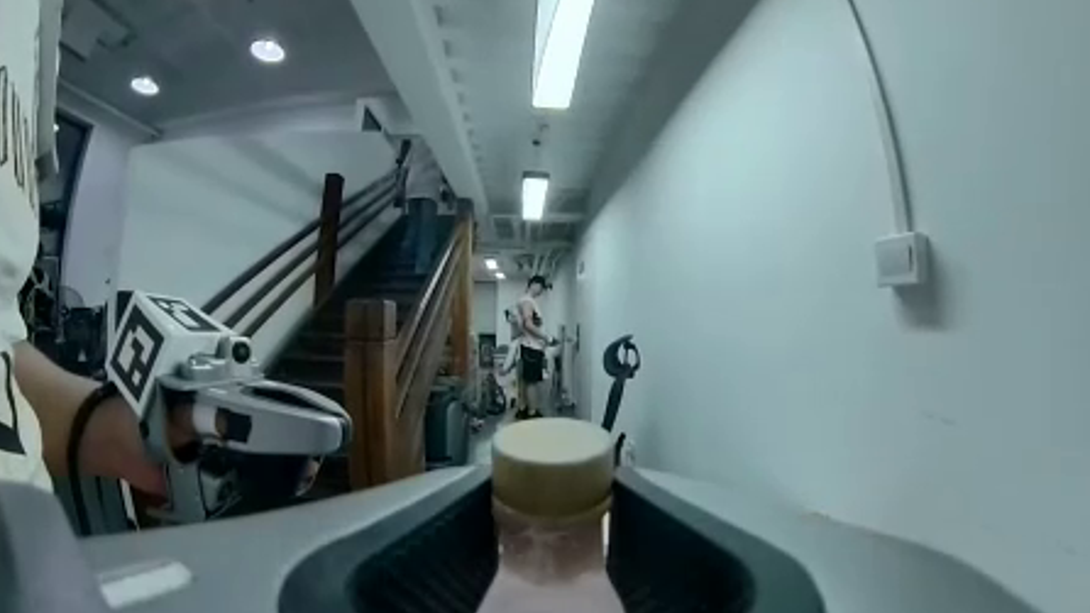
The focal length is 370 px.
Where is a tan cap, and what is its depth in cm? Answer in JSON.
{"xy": [560, 489], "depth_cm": 9.0}
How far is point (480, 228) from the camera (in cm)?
448.2
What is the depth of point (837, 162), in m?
0.719
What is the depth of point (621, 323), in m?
2.700
